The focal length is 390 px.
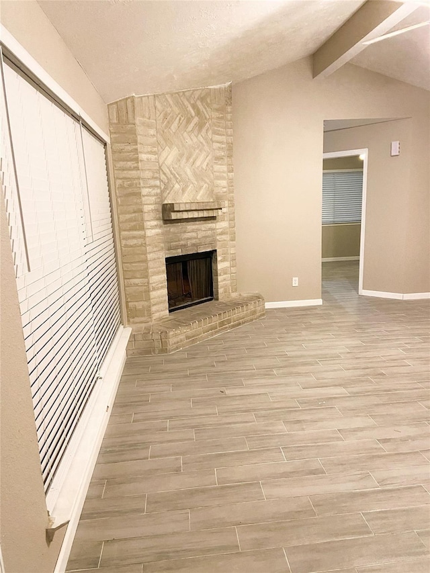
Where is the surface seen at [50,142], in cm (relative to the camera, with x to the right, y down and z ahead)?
(-82, -72, 193)

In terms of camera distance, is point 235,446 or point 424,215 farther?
point 424,215

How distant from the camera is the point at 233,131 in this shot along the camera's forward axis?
4.86 metres

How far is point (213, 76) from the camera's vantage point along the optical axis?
13.6ft

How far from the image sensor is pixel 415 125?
5.08 meters

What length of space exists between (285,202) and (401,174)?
1.63 metres

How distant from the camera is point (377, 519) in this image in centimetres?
178

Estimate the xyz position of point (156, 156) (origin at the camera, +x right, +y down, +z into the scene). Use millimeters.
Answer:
(-608, -1340, 4004)

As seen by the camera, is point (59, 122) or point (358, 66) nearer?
point (59, 122)

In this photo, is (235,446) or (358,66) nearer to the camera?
(235,446)

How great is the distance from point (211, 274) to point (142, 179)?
157 cm

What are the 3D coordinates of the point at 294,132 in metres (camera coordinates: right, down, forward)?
(1.02, -1.97, 4.97)

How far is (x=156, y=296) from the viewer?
415 centimetres

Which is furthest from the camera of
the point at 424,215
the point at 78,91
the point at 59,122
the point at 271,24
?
the point at 424,215

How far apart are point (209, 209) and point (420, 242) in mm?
3050

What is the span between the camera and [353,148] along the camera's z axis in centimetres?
557

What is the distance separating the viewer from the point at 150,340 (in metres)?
3.83

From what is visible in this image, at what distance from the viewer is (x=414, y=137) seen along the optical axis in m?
5.11

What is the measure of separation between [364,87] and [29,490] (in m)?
5.46

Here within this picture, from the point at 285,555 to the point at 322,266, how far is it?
23.7 ft

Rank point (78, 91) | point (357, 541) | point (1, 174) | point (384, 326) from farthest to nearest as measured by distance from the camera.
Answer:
point (384, 326) → point (78, 91) → point (357, 541) → point (1, 174)

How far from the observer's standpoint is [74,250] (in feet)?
7.39

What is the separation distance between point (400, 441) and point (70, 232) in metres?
2.31
